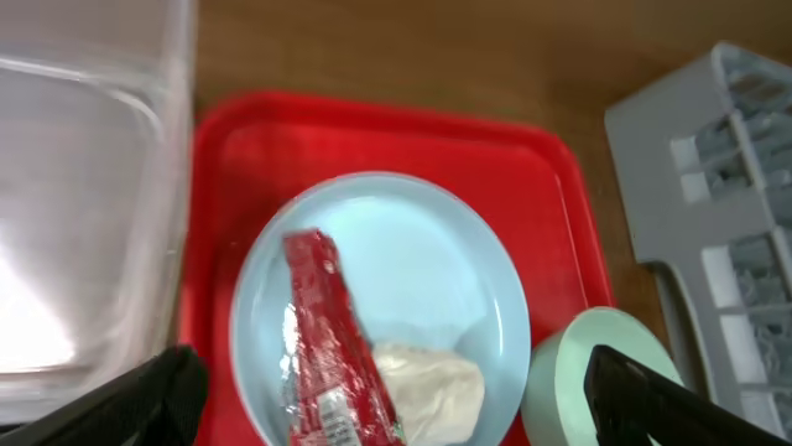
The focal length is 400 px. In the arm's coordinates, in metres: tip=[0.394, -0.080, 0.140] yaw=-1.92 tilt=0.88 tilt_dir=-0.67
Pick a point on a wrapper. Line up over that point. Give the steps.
Wrapper: pixel (329, 347)
Going straight down, the gripper lands at: (306, 371)
Error right in the image ≈ 0.009 m
Error up in the image ≈ 0.012 m
Image right, in the arm's axes = (cos(yaw), sin(yaw)) = (cos(-1.92), sin(-1.92)) = (-0.342, -0.940)
Image up, in the arm's axes = (-sin(yaw), cos(yaw)) = (0.940, -0.342)
Move = error right × image right + error up × image up = 0.009 × (-0.342, -0.940) + 0.012 × (0.940, -0.342) = (0.008, -0.013) m
New position = tip + move = (0.394, -0.080) + (0.008, -0.013) = (0.402, -0.093) m
Length of the move = √(0.008² + (-0.013)²) = 0.015 m
Lined up to begin with (within 0.02 m)? 0.015 < 0.02, so yes
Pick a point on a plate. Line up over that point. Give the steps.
Plate: pixel (421, 259)
Going straight down, the gripper lands at: (306, 371)
Error right in the image ≈ 0.073 m
Error up in the image ≈ 0.071 m
Image right, in the arm's axes = (cos(yaw), sin(yaw)) = (cos(-1.92), sin(-1.92)) = (-0.342, -0.940)
Image up, in the arm's axes = (-sin(yaw), cos(yaw)) = (0.940, -0.342)
Move = error right × image right + error up × image up = 0.073 × (-0.342, -0.940) + 0.071 × (0.940, -0.342) = (0.042, -0.093) m
New position = tip + move = (0.394, -0.080) + (0.042, -0.093) = (0.436, -0.173) m
Length of the move = √(0.042² + (-0.093)²) = 0.102 m
Lined up to begin with (within 0.02 m)? 0.102 ≥ 0.02, so no
